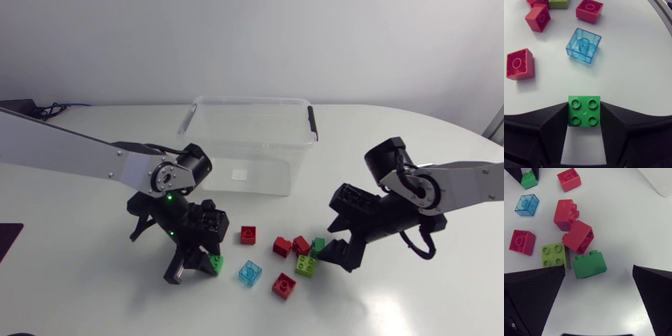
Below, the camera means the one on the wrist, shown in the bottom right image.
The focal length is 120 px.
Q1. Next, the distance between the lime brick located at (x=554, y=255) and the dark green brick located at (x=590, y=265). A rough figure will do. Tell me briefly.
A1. It comes to 2 inches.

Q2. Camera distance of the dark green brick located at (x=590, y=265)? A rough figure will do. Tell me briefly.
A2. 4 inches.

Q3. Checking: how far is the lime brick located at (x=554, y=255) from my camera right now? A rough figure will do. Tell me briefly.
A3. About 5 inches from the camera.

